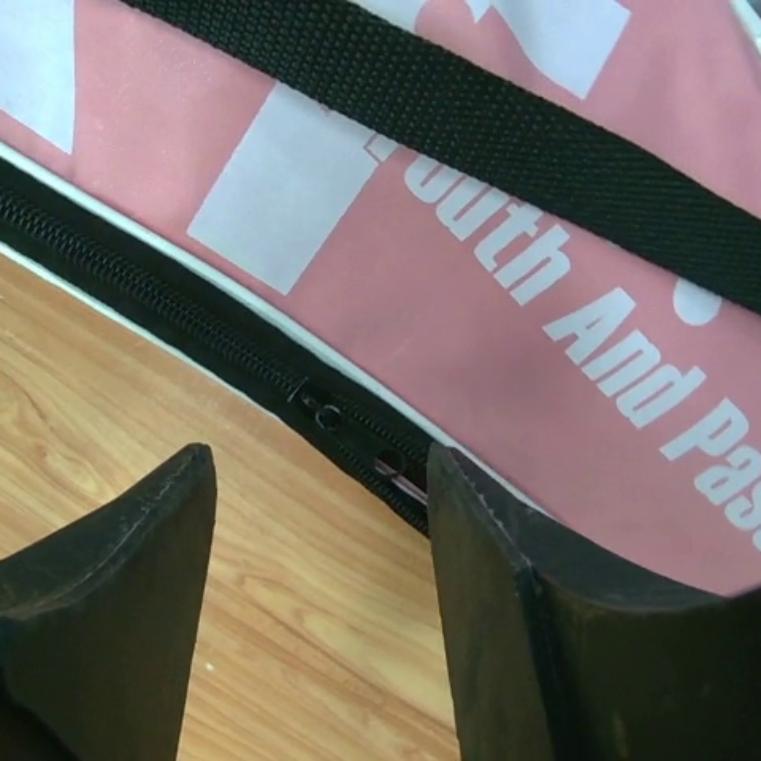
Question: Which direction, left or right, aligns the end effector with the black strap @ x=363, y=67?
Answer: Right.

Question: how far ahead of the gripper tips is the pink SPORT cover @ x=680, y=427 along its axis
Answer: 0.018 metres.

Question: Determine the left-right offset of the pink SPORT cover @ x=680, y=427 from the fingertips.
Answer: Right: 0.096 metres.

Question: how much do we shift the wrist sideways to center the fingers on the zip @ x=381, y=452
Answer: Right: 0.021 metres.

